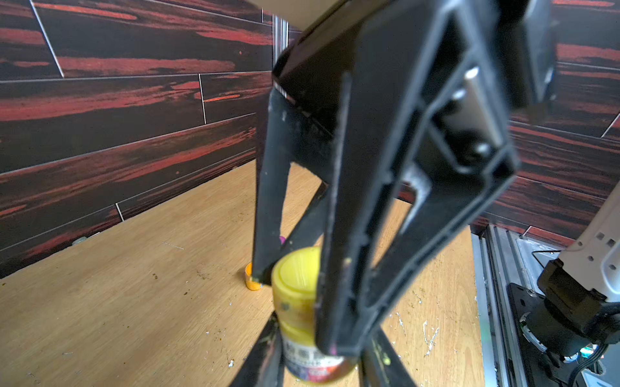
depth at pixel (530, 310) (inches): 16
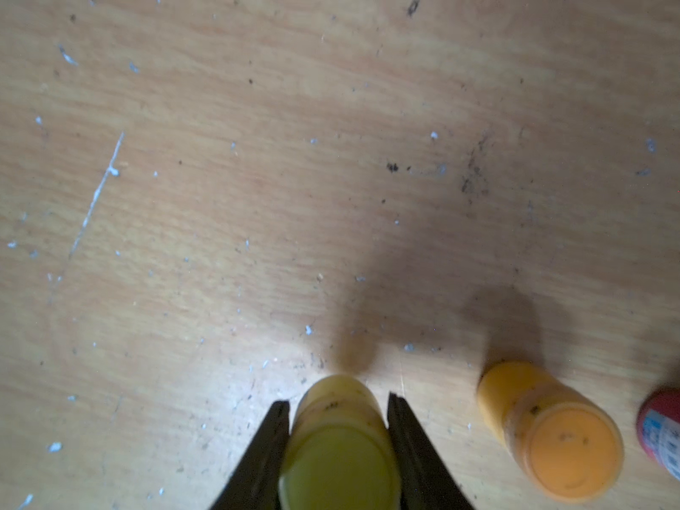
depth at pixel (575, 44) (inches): 5
